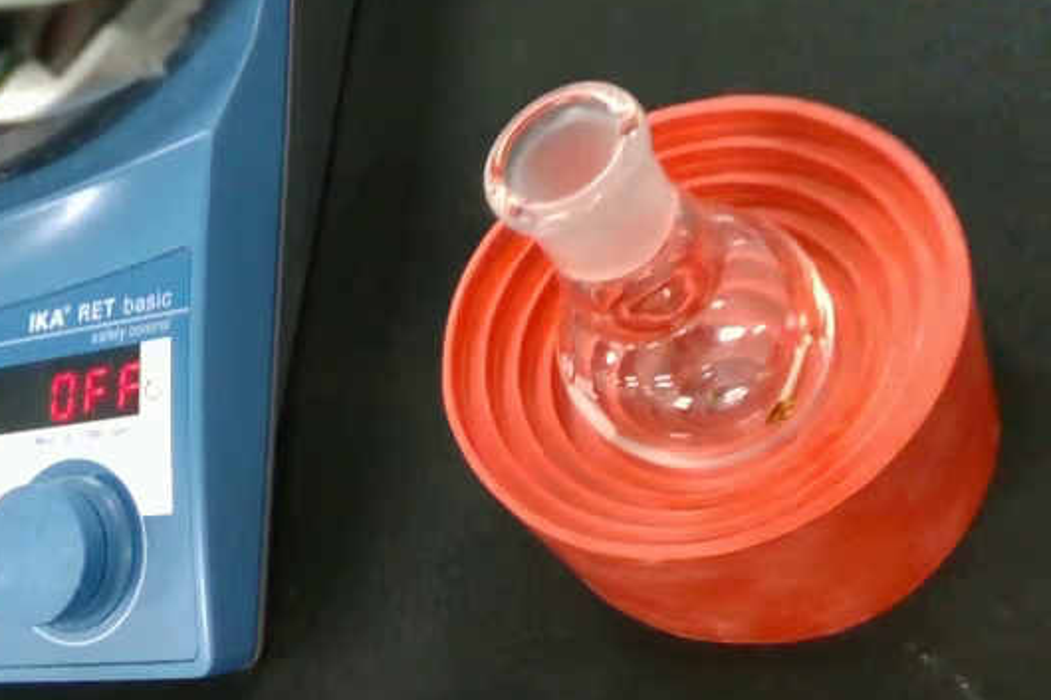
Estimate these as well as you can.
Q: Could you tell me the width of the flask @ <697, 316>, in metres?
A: about 0.041 m
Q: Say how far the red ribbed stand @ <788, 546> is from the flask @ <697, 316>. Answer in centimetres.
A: about 4.1 cm
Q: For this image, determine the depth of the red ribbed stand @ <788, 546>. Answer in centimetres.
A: about 19.1 cm
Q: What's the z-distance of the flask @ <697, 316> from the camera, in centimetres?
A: about 20.5 cm
